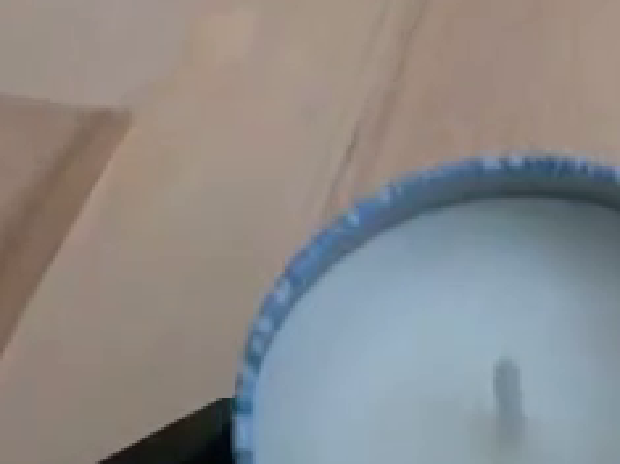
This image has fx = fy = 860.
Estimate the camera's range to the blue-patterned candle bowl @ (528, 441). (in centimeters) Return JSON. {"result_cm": 9.0}
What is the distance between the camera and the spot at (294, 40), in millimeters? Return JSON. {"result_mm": 172}
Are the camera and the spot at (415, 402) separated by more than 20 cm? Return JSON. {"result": false}
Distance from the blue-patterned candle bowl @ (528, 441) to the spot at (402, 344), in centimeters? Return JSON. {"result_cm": 1.8}
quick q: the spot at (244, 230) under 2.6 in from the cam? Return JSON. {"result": false}
